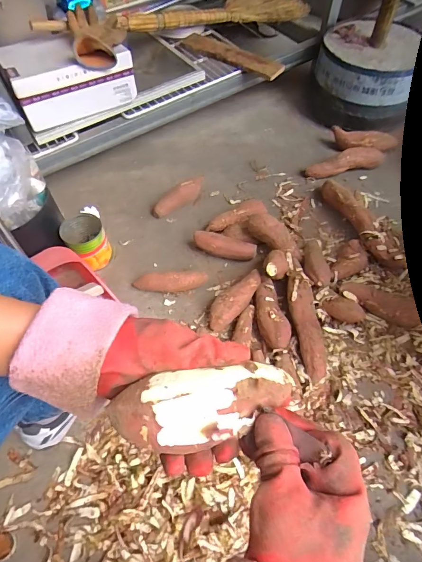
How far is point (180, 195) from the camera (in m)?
1.00
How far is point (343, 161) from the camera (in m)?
1.07
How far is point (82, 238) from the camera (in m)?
0.86
